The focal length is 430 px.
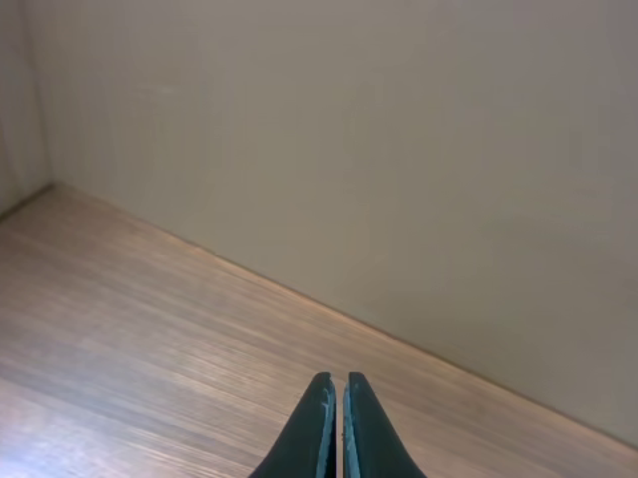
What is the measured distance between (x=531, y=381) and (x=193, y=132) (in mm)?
580

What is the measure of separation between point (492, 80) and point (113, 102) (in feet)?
1.423

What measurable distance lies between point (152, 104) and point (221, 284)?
0.845 ft

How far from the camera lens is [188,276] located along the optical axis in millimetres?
626

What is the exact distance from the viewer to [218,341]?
1.863ft

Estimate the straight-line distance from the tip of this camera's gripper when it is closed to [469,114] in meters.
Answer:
0.361

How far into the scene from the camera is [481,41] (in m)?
0.351

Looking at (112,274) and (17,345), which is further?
(112,274)

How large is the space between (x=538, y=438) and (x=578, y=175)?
0.408 m

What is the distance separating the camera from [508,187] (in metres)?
0.427

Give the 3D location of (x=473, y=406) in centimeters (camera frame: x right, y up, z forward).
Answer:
(22.3, -24.2, 60.5)

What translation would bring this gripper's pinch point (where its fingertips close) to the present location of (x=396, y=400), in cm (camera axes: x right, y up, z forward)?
(10.2, -18.5, 48.4)

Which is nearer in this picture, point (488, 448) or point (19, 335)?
point (19, 335)

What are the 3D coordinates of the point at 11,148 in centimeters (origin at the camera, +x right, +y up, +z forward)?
(-40.5, 12.0, 58.9)

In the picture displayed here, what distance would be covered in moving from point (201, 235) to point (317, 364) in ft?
0.825

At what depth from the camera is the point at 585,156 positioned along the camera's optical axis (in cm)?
37.9

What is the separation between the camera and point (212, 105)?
1.601ft

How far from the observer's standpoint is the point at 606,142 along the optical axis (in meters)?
0.365

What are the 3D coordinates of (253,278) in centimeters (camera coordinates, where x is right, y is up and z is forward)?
(-9.7, -5.9, 65.6)

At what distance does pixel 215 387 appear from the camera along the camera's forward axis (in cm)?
52.7

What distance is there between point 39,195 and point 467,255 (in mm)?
608

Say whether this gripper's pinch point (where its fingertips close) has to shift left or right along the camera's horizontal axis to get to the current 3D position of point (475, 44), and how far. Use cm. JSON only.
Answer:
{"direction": "right", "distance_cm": 12.7}

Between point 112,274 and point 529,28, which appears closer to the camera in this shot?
point 529,28

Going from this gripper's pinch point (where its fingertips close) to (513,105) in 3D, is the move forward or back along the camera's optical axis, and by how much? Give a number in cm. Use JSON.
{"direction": "forward", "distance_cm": 27.9}

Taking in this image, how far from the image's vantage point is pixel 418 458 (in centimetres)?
53.1

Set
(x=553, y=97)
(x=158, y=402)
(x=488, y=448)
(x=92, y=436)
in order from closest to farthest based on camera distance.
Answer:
(x=553, y=97) < (x=92, y=436) < (x=158, y=402) < (x=488, y=448)

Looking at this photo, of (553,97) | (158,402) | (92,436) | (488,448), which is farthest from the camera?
(488,448)
